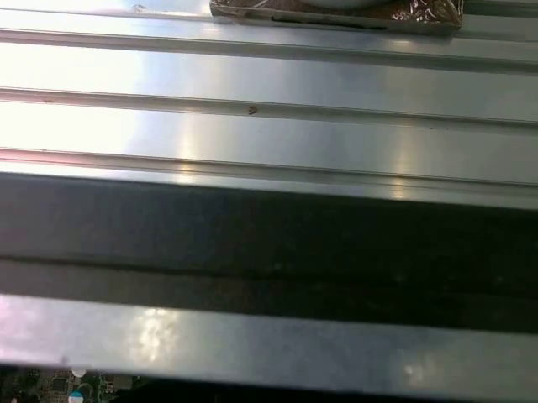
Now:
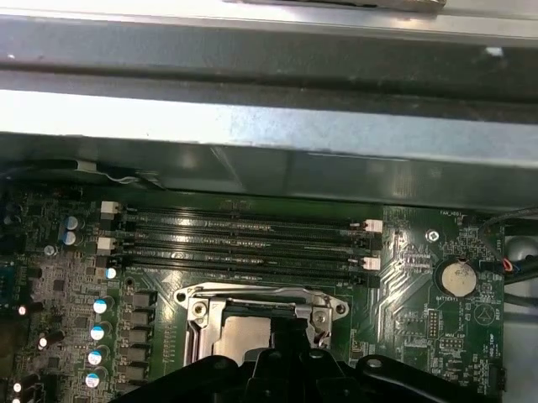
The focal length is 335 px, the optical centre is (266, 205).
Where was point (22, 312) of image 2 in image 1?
out of view
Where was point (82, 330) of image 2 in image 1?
[60, 393]
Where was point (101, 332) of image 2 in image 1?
[80, 399]
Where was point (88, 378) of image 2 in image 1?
out of view
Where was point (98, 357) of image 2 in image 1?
out of view
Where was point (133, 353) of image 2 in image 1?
out of view
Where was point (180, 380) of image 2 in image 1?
on the gripper
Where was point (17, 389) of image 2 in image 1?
out of view
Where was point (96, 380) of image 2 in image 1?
out of view
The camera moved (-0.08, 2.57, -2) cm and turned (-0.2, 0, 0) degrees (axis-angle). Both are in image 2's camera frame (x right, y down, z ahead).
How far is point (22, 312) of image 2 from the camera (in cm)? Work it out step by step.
In image 1: out of view, so can't triangulate
Depth by eye ≈ 18.6 cm
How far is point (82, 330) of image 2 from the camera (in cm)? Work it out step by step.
In image 1: (60, 393)
Lens distortion: small
Corrected for the turn = (60, 393) rotated by (0.2, 0, 0) degrees = (60, 391)
Parallax in y = 391 - 330 = 61 px
Pixels from centre = 391 - 205 = 186 px
Depth = (focal length · move down - pixels from centre · move ahead) / parallax = (335 · 2.57 - 186 · (-2)) / 61 = (860.95 - (-372)) / 61 = 1232.95 / 61 = 20.2 cm
